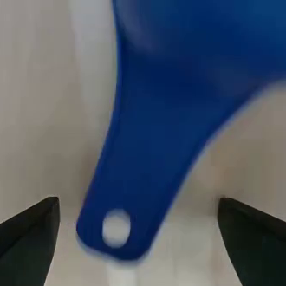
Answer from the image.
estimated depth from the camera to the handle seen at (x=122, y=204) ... 0.12 meters.
